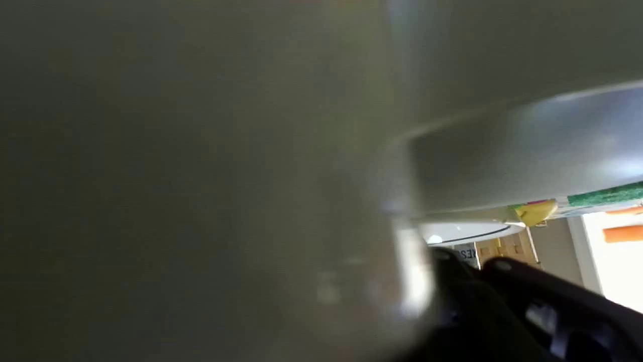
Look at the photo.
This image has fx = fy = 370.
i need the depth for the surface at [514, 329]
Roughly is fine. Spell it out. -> eight centimetres
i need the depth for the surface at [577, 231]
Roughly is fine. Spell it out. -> two hundred seventy-seven centimetres
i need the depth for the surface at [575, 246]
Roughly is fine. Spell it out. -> two hundred seventy-five centimetres
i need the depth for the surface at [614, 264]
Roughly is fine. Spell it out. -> two hundred sixty-one centimetres
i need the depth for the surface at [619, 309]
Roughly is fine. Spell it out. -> nine centimetres
